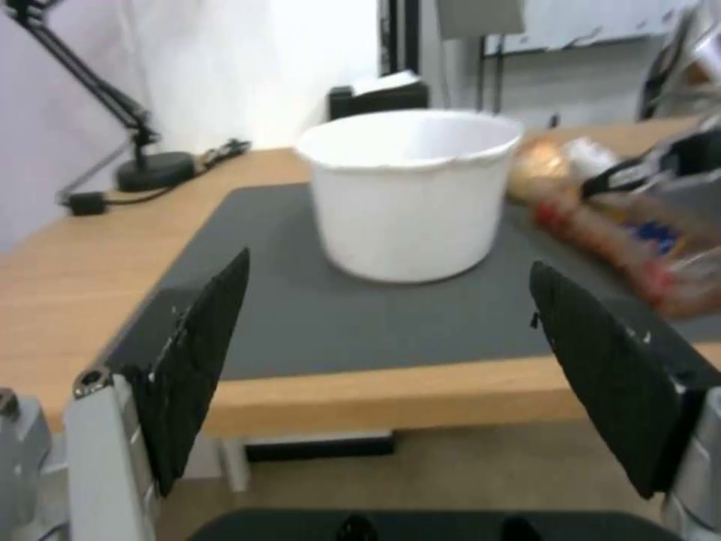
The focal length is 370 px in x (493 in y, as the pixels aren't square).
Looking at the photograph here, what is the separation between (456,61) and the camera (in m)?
2.878

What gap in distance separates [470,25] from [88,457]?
2.120 metres

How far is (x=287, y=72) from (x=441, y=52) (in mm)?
2314

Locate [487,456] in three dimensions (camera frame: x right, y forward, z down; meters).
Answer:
(0.402, 1.187, 0.460)

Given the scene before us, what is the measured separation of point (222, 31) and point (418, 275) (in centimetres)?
71.3

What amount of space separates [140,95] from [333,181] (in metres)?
0.743

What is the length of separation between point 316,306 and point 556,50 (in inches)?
123.11

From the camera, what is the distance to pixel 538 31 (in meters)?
2.696

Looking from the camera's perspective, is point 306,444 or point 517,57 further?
point 517,57

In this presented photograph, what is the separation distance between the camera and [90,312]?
373mm

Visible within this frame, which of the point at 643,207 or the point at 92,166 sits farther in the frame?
the point at 92,166

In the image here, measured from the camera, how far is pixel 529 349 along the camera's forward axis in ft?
0.930

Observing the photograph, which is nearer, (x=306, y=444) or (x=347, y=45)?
(x=347, y=45)

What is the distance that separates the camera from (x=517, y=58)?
9.538ft

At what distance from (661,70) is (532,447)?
1.759 m

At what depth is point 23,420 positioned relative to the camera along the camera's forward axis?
71mm

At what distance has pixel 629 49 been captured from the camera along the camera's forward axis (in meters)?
2.875

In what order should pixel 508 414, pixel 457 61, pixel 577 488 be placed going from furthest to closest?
pixel 457 61, pixel 577 488, pixel 508 414

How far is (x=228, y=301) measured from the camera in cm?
11.1

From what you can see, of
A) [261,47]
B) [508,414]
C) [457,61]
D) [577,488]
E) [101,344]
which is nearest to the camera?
[508,414]

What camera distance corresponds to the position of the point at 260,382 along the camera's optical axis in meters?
0.278

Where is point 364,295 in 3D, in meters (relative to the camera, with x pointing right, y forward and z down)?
(0.001, 0.356, 0.019)

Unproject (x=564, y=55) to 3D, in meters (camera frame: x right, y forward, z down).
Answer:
(1.594, 2.894, -1.273)
